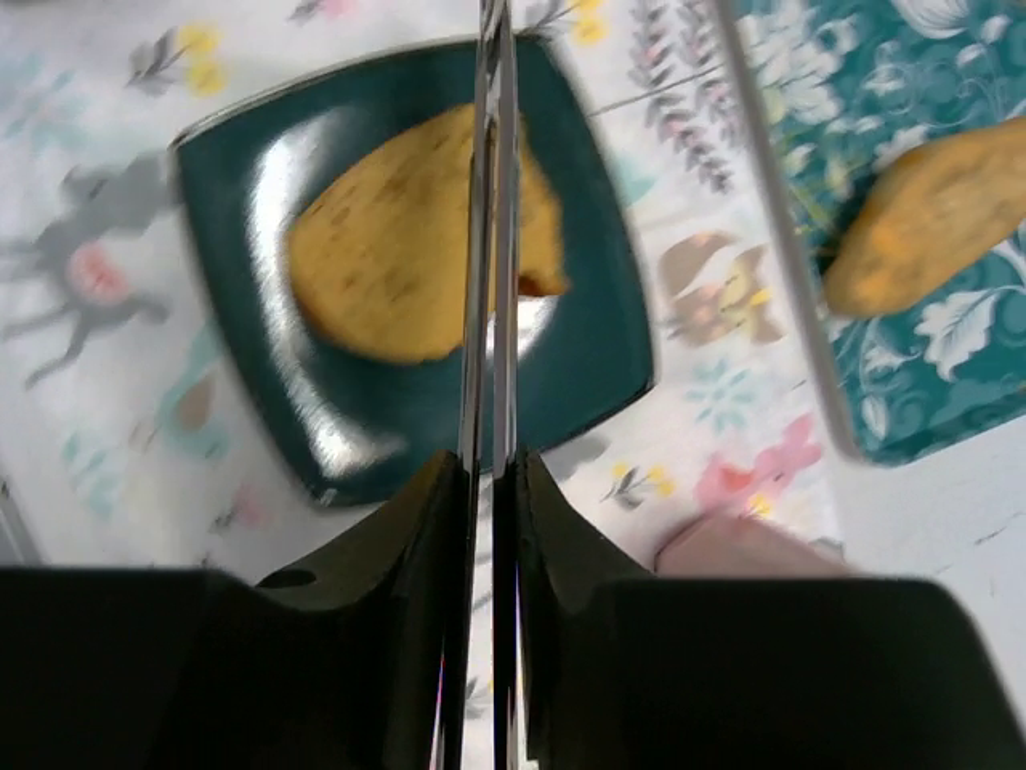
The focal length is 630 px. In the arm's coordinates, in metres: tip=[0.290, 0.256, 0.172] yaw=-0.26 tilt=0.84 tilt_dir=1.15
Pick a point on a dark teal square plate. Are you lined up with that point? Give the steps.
Dark teal square plate: at (355, 424)
Spot straight below the gripper: (444, 411)
Offset right in the image ~ -0.039 m
Offset up in the image ~ -0.005 m
Image right, in the arm's axes = (cos(yaw), sin(yaw)) = (cos(-0.26), sin(-0.26)) = (0.966, -0.257)
Image up, in the arm's axes = (-sin(yaw), cos(yaw)) = (0.257, 0.966)
Move = offset right * image right + offset up * image up = -0.039 * (0.966, -0.257) + (-0.005) * (0.257, 0.966) = (-0.039, 0.005) m
Goal = tip + move = (0.290, 0.256) + (-0.039, 0.005) = (0.251, 0.261) m
Distance to move = sqrt((-0.039)**2 + 0.005**2) = 0.039 m
Lined up (within 0.02 m)? 0.039 >= 0.02, so no
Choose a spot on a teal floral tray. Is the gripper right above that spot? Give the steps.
Teal floral tray: at (863, 81)
Spot straight below the gripper: (444, 411)
Offset right in the image ~ 0.212 m
Offset up in the image ~ 0.166 m
Image right, in the arm's axes = (cos(yaw), sin(yaw)) = (cos(-0.26), sin(-0.26)) = (0.966, -0.257)
Image up, in the arm's axes = (-sin(yaw), cos(yaw)) = (0.257, 0.966)
Move = offset right * image right + offset up * image up = 0.212 * (0.966, -0.257) + 0.166 * (0.257, 0.966) = (0.247, 0.106) m
Goal = tip + move = (0.290, 0.256) + (0.247, 0.106) = (0.537, 0.362) m
Distance to move = sqrt(0.247**2 + 0.106**2) = 0.269 m
Lined up (within 0.02 m)? 0.269 >= 0.02, so no
